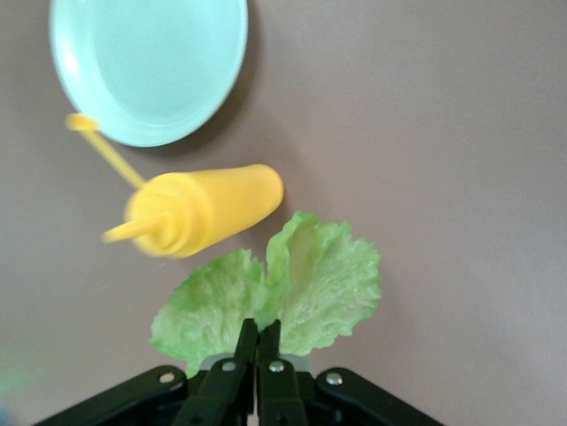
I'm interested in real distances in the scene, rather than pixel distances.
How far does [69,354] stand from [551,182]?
0.530 meters

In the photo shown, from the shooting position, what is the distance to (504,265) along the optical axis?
0.886 ft

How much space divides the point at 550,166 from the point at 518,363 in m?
0.157

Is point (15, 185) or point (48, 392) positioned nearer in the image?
point (15, 185)

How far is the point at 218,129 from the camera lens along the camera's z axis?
32.4 cm

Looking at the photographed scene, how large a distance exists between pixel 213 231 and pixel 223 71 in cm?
16.8

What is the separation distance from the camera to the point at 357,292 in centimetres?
15.9

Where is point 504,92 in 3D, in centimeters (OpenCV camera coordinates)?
(16.2, -8.8, 25.3)

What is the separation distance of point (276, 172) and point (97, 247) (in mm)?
228

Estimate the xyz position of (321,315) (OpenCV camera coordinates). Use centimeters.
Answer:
(1.7, 4.6, 15.8)

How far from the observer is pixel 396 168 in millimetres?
283

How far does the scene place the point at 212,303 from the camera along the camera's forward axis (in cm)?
16.9

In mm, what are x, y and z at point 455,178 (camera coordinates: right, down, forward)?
(134, -27, 272)

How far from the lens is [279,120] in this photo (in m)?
0.306

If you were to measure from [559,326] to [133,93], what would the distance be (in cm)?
41.7

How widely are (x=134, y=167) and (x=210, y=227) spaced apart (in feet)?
0.687

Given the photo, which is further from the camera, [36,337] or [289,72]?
[36,337]

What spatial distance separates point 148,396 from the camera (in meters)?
0.101

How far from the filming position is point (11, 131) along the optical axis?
401mm

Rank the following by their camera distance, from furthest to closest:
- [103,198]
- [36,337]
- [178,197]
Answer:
[36,337] → [103,198] → [178,197]

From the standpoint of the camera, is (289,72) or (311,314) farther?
(289,72)

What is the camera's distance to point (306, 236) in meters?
0.163

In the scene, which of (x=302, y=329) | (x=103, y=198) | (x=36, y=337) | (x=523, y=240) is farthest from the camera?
(x=36, y=337)
